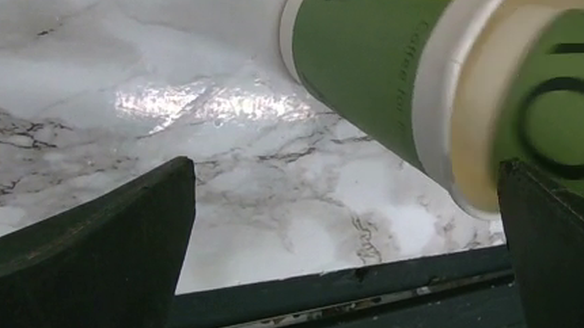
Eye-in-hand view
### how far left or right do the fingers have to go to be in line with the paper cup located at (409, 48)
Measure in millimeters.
Right: 18 mm

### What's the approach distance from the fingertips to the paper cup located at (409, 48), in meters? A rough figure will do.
Roughly 0.03 m

